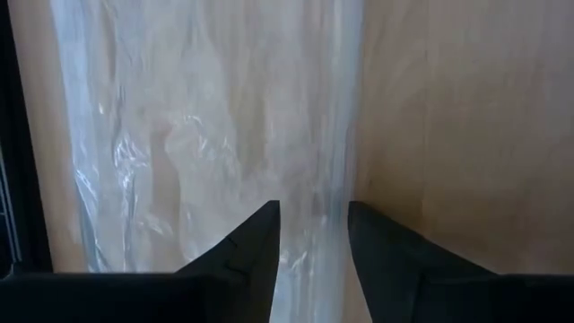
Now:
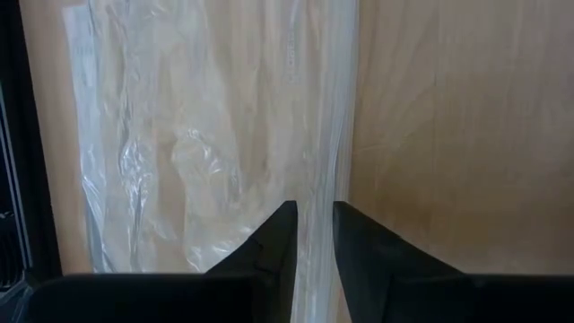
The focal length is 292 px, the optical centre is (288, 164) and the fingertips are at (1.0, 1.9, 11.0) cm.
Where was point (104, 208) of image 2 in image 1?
[97, 201]
